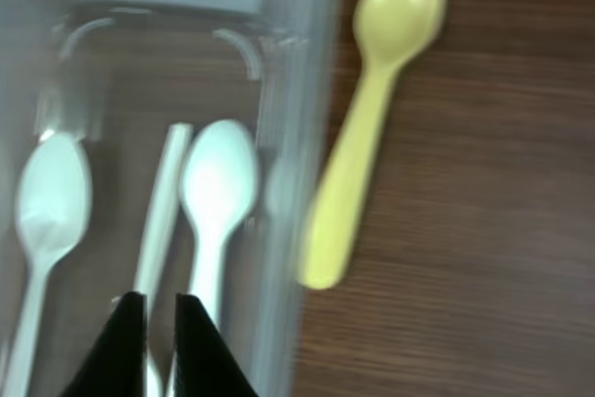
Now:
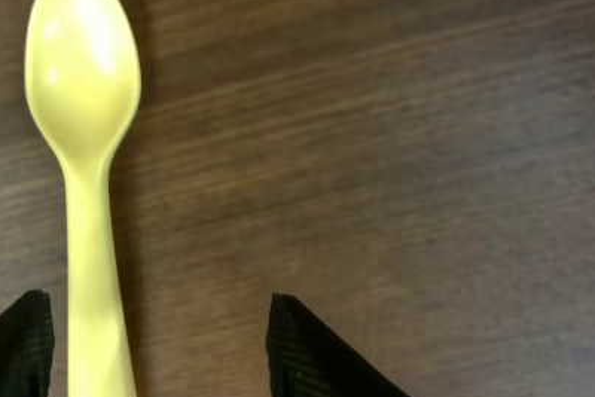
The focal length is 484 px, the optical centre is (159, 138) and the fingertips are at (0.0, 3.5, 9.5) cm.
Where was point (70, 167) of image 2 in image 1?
[375, 62]
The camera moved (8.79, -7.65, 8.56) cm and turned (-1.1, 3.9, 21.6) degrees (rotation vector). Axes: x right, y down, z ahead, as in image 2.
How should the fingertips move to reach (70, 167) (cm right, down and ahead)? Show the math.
Same point in image 1: (375, 62)
Lens distortion: small
With the camera's turn undone = (375, 62) rotated by (1.1, -3.9, -21.6) degrees = (295, -12)
Disparity in x = 295 - 70 = 225 px
Pixels from centre = 295 - 159 = 136 px
Depth = (focal length × move right - pixels from centre × move ahead) / disparity = (484 × 8.79 - 136 × 8.56) / 225 = (4254.36 - 1164.16) / 225 = 3090.2 / 225 = 13.7 cm
Right of the camera = (x - centre x) × depth / focal length = (70 - 159) × 13.7 / 484 = -2.5 cm
Down from the camera = (y - centre y) × depth / focal length = (167 - 138) × 13.7 / 484 = 0.8 cm
Offset = (right, down, depth) - fingertips = (-2.5, 0.8, 13.7) - (0.0, 3.5, 9.5) = (-2.5, -2.7, 4.2) cm
If I closed now, would that point be between the fingertips? no
